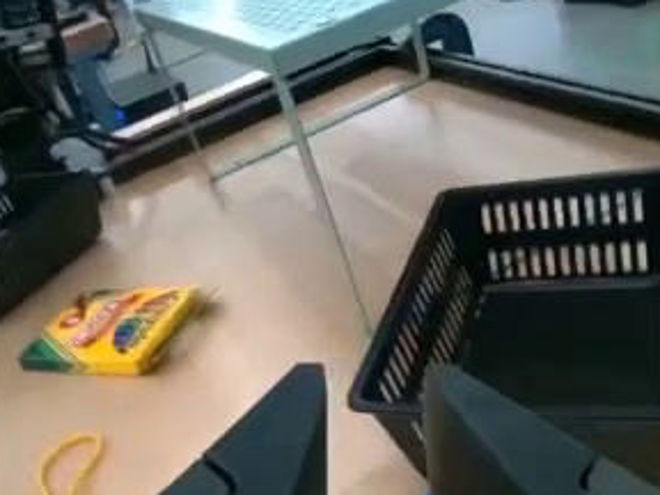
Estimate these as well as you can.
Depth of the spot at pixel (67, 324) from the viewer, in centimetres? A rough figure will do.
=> about 47 cm
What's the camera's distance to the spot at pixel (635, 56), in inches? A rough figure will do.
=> about 109 in
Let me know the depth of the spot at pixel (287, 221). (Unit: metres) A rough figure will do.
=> about 0.53 m
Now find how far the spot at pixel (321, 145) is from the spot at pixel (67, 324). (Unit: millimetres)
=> about 266 mm
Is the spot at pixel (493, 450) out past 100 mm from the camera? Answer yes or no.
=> no
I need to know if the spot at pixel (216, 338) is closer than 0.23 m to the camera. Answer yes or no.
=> no
